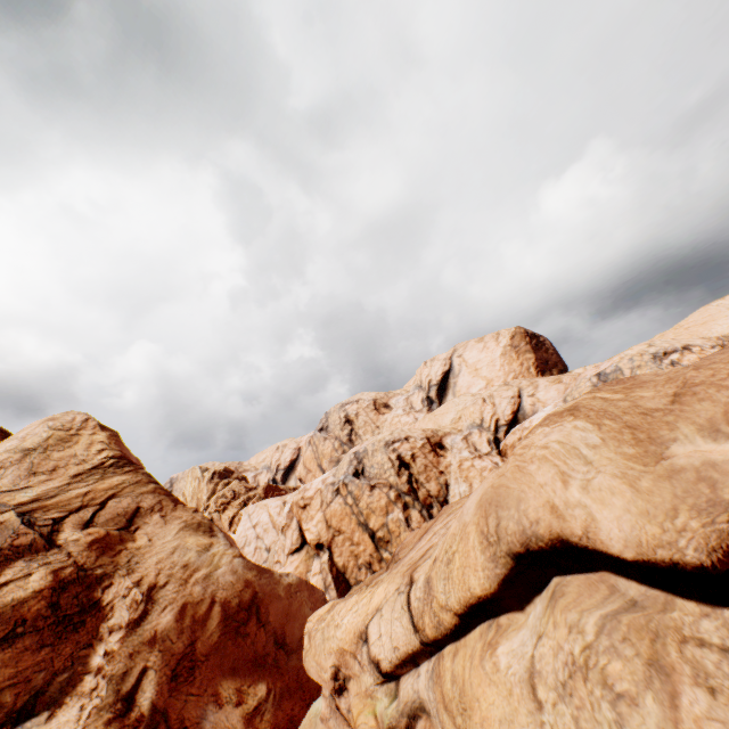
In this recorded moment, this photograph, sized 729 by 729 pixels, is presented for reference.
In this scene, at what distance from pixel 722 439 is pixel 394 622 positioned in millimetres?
9498

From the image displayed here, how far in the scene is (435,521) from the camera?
1460 cm

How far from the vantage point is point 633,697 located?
5.81 meters

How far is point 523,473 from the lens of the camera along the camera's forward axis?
27.7 ft

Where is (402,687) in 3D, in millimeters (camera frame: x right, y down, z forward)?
(1092, 9240, 10430)

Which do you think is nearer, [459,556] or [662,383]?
[662,383]

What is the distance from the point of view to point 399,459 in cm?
4288

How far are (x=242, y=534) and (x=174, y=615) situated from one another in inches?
1868

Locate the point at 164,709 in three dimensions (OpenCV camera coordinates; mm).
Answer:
(-8732, 15051, 15922)

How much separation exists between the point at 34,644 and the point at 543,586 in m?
21.2

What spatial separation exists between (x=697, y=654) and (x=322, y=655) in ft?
36.9

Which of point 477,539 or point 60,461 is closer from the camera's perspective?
point 477,539

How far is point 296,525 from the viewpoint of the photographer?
158ft

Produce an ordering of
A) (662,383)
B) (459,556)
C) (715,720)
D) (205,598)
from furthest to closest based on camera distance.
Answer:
(205,598), (459,556), (662,383), (715,720)

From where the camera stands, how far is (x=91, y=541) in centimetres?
1988

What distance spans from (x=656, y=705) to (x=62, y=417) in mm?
36393

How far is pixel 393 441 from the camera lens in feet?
147

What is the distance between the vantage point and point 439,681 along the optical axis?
912 centimetres

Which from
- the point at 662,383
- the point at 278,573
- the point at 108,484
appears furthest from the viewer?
the point at 108,484

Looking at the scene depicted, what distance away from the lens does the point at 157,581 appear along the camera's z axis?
1900 cm

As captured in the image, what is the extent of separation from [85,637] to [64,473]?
1151 cm

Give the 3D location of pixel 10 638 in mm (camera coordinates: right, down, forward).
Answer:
(-15085, 11684, 15547)

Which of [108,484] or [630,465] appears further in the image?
[108,484]
